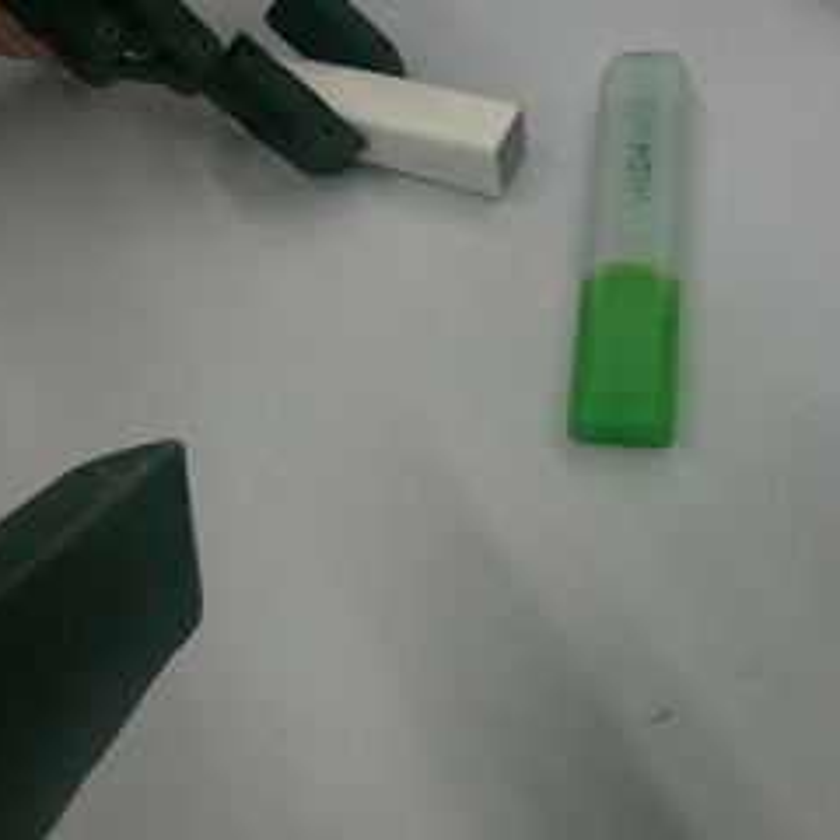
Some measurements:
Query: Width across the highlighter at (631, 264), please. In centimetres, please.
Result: 2.0 cm
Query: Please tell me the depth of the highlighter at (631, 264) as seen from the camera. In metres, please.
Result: 0.181 m
